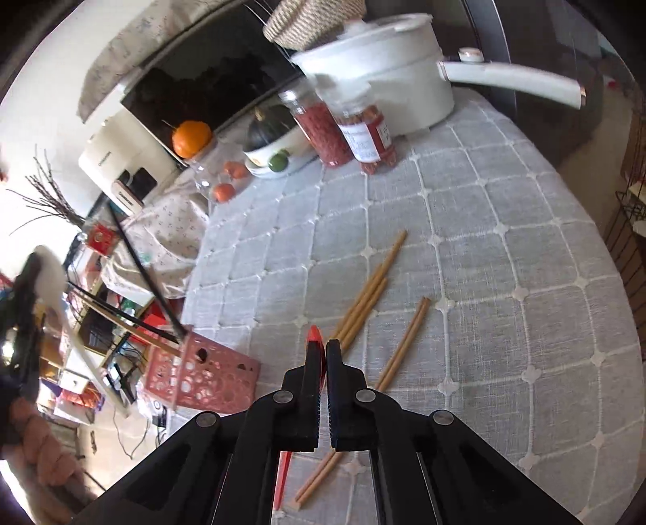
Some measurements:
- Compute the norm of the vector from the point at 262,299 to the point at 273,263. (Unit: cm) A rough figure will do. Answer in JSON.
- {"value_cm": 5}
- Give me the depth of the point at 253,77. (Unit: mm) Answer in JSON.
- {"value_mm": 378}
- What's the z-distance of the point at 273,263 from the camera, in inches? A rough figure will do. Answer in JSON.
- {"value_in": 13}
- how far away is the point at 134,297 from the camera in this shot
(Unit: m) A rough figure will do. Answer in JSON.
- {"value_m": 0.66}
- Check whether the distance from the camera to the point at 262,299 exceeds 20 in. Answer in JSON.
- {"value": false}
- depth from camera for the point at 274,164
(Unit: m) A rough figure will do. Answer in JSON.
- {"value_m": 0.33}
